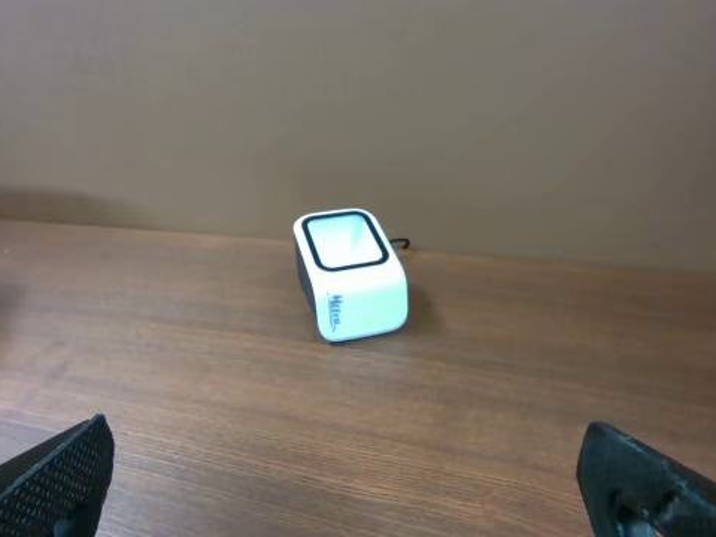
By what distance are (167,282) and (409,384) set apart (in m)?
0.330

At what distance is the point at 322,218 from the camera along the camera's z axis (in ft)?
1.644

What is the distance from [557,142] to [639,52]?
0.112 m

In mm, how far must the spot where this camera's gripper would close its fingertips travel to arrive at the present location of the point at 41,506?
51

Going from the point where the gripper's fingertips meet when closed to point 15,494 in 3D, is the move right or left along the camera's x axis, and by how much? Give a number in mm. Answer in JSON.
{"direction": "left", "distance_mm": 46}

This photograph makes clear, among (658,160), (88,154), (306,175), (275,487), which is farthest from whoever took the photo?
(88,154)

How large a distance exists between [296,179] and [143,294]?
0.240 m

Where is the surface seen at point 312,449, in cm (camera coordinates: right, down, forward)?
(-3.2, 12.7, 33.7)

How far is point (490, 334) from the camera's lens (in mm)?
465

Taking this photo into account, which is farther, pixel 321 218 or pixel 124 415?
pixel 321 218

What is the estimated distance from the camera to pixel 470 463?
32.5 cm

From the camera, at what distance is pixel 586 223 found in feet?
1.902

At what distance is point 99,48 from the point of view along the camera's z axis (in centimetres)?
62.6

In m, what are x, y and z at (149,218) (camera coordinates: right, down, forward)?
(-0.317, -0.076, 0.727)

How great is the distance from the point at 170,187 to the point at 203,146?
0.087 meters

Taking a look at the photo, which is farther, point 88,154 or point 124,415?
point 88,154

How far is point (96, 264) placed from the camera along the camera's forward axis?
621mm

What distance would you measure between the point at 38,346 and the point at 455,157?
49.0 cm

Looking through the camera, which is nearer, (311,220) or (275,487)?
(275,487)

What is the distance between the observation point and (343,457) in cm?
33.1

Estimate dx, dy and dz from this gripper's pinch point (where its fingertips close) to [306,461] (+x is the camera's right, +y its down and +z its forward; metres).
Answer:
(-0.032, 0.096, 0.232)

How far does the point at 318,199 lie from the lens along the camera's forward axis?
2.125 ft

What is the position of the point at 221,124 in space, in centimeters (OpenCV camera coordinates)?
(-18.1, -19.0, 63.3)

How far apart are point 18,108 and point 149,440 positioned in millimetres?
615

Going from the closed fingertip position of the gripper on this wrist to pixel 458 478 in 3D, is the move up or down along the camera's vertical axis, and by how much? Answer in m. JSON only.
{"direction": "down", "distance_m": 0.101}

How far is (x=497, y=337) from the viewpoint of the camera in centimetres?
45.9

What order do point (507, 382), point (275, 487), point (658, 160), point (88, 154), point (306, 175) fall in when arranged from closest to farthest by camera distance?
point (275, 487) → point (507, 382) → point (658, 160) → point (306, 175) → point (88, 154)
